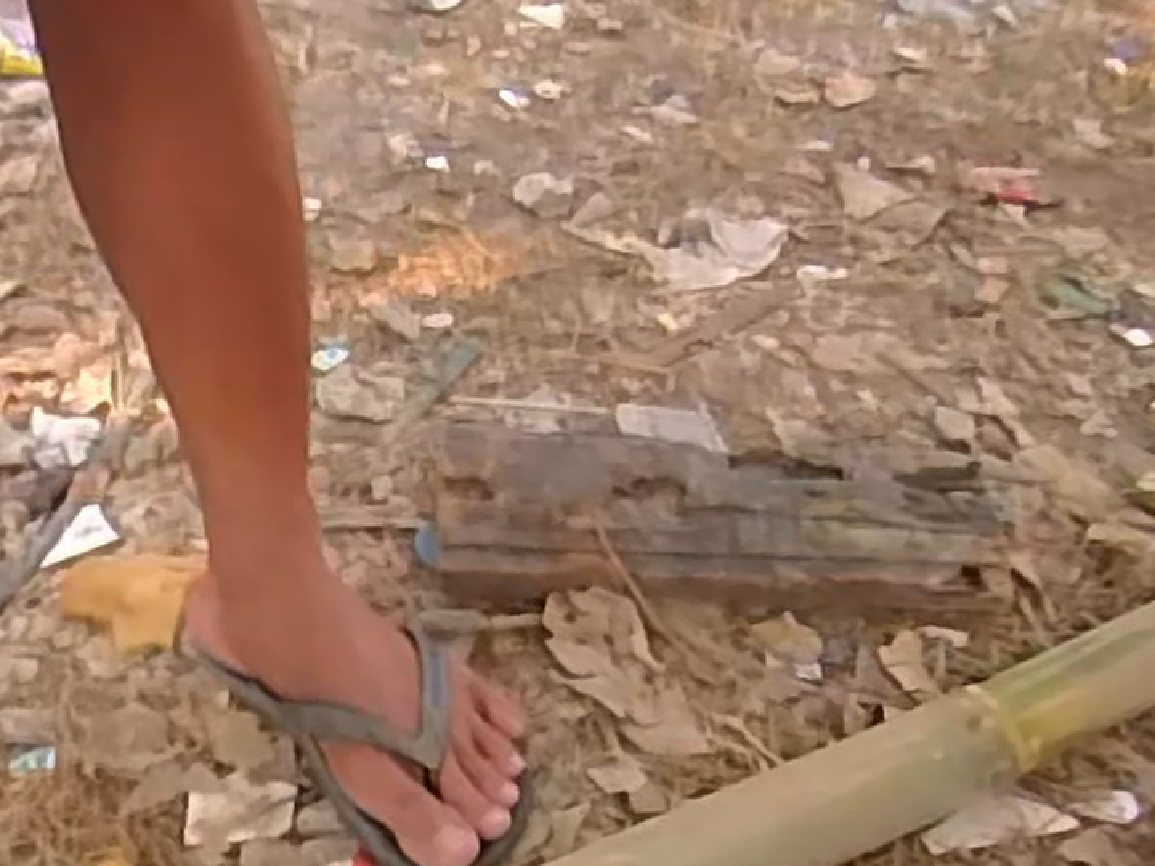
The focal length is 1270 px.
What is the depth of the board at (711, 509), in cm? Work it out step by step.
Opposite edges: (434, 505), (1007, 546)
Real size ≈ 39.2 cm
Apparent size = √((1007 - 434)² + (546 - 505)²) = 574 px
Depth = focal length × real size / apparent size = 1270 × 39.2 / 574 = 86.7 cm
